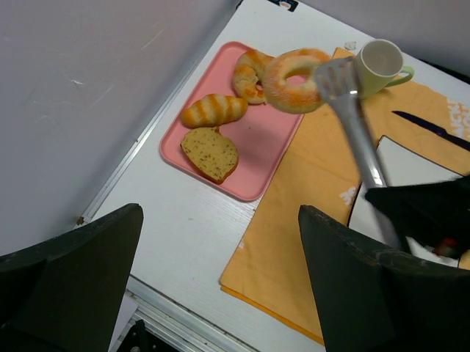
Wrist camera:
When the cut slice is moved to the cloth placemat seen at <301, 198>, does it go right or left in the photo?
right

Find the oval roll in the image. Is the cloth placemat seen at <301, 198> to the right or left of it?
right

Vertically in the frame, which direction is the cloth placemat seen at <301, 198> from the oval roll: down or up?
down

Would a 4 cm gap between the fingers be wide enough for the oval roll? Return a boolean.
False

Is the cut slice too wide for the jaws at an opening of 5 cm? Return a boolean.
True

How do I get the flat plastic tray seen at <268, 147> to the location of the cloth placemat seen at <301, 198>? Answer in camera directions: left/right, up/down, forward/back. Measure in cm. Roughly is fine. Positive means right and down and forward.
(6, 10, -2)

